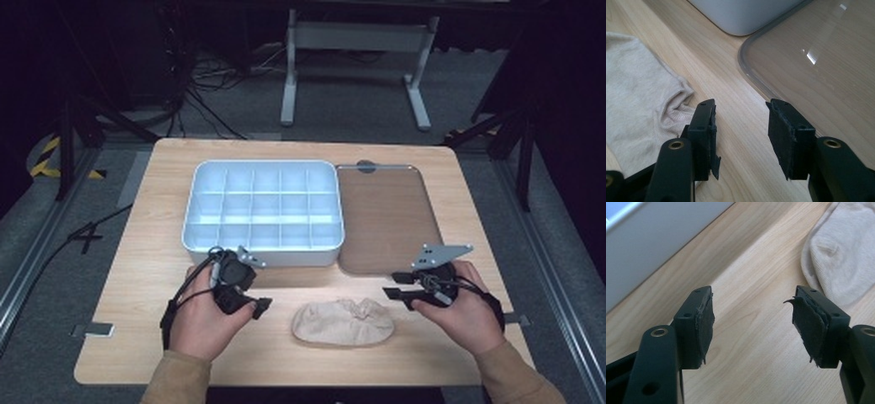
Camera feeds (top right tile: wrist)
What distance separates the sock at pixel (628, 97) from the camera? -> Roughly 16.9 centimetres
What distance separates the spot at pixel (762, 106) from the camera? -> Roughly 17.9 centimetres
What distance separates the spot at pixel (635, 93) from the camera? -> Roughly 16.9 centimetres
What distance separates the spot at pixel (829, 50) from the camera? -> Roughly 21.1 centimetres
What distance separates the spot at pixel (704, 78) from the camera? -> Roughly 19.0 centimetres
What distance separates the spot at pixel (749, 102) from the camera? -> Roughly 18.0 centimetres
